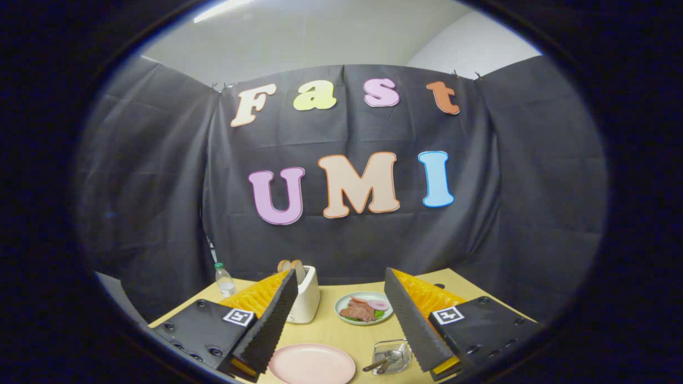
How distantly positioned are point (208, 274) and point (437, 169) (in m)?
1.463

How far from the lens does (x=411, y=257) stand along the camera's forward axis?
31.58 inches

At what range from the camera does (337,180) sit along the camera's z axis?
0.839m

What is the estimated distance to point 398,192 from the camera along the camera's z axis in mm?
827

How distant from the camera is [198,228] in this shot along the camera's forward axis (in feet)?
2.611

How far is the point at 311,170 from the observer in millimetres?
848

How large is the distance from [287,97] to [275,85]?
175mm

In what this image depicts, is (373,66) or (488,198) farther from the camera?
(373,66)

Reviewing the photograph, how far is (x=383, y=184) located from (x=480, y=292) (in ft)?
2.318

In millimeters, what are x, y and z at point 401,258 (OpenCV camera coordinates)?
(296, 375, 806)

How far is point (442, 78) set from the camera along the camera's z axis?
0.840 metres

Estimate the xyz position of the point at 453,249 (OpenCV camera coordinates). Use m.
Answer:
(0.581, 0.335, 0.772)

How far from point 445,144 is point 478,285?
0.944m

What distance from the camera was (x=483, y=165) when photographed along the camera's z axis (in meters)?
0.763

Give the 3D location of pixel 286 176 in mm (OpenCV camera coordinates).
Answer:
(-265, -88, 852)

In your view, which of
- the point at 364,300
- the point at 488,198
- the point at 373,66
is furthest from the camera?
the point at 373,66

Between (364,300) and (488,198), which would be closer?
(364,300)

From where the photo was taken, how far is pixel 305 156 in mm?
853

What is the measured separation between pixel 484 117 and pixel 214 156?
1.656 metres

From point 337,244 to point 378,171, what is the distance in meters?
0.435

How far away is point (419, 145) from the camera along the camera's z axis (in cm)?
83.3

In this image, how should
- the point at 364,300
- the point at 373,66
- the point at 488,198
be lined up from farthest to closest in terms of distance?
the point at 373,66, the point at 488,198, the point at 364,300

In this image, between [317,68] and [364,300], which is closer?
[364,300]
